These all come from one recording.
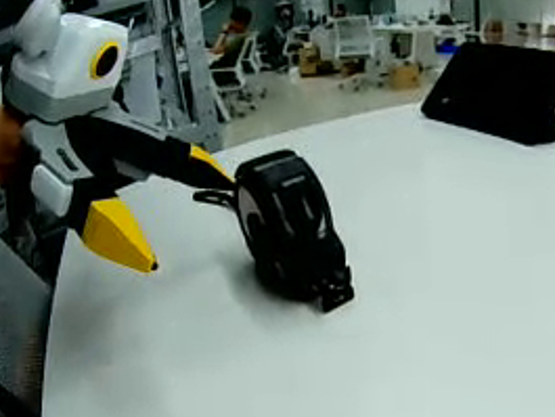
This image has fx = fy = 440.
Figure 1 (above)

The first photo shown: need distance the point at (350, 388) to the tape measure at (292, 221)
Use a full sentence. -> The vector from the point at (350, 388) to the tape measure at (292, 221) has a length of 0.109 m.
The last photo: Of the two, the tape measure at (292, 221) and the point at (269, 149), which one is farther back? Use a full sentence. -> Of the tape measure at (292, 221) and the point at (269, 149), the more remote from the camera is the point at (269, 149).
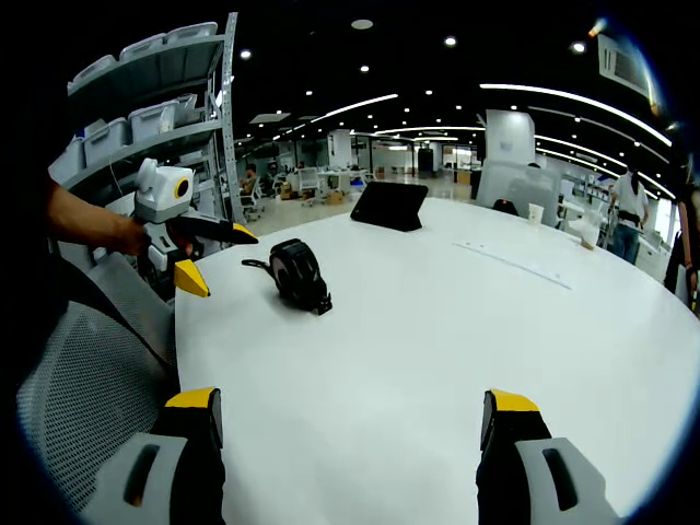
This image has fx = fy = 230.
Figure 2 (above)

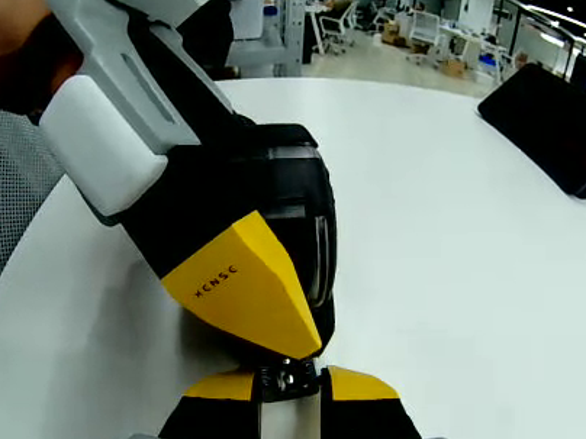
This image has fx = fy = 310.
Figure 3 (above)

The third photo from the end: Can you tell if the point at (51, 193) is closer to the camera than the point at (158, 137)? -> yes
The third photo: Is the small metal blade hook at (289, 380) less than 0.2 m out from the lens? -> yes
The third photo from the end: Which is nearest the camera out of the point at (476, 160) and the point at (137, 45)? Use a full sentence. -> Of the point at (476, 160) and the point at (137, 45), the camera is closer to the point at (476, 160).
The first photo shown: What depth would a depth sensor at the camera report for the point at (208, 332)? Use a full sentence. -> The photo places the point at (208, 332) at a depth of 0.281 m.
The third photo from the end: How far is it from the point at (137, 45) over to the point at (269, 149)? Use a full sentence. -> Measured in 3D, the distance from the point at (137, 45) to the point at (269, 149) is 0.711 m.
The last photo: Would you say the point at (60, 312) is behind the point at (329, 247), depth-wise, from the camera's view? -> yes
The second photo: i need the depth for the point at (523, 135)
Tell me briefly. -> The depth of the point at (523, 135) is 2.973 m.
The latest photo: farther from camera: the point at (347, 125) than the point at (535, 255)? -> yes
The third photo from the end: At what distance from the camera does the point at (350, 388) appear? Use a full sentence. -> In camera coordinates, the point at (350, 388) has a depth of 0.210 m.
